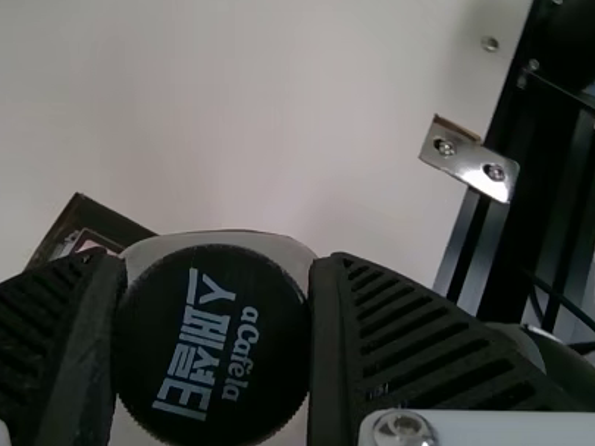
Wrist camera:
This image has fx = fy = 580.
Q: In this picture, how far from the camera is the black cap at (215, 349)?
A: The depth is 0.107 meters.
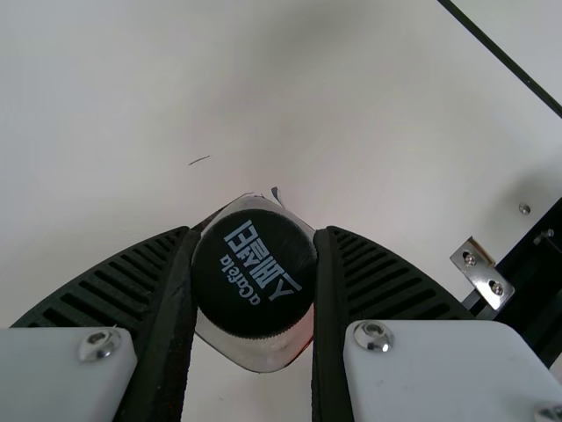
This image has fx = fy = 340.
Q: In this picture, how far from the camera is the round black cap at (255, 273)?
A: The depth is 0.106 meters.
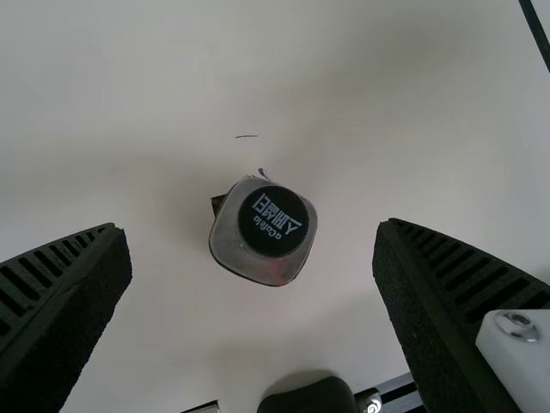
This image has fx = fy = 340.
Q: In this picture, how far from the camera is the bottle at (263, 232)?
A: The depth is 0.173 meters.
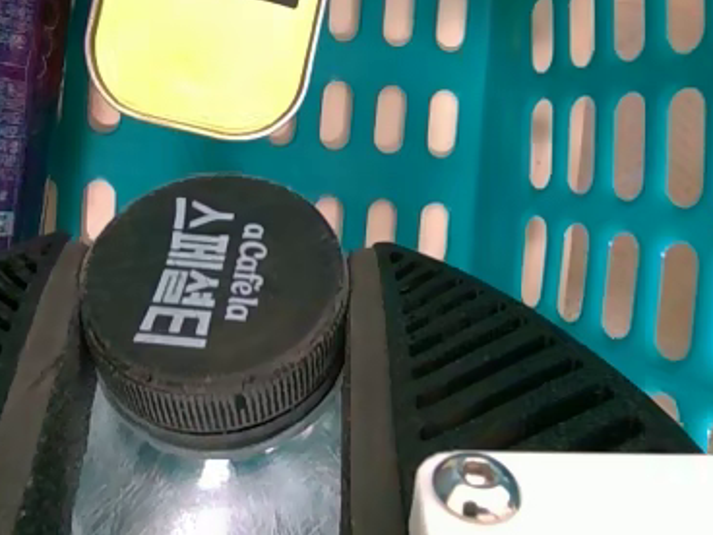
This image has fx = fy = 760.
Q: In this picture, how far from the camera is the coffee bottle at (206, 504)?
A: The depth is 0.109 meters.
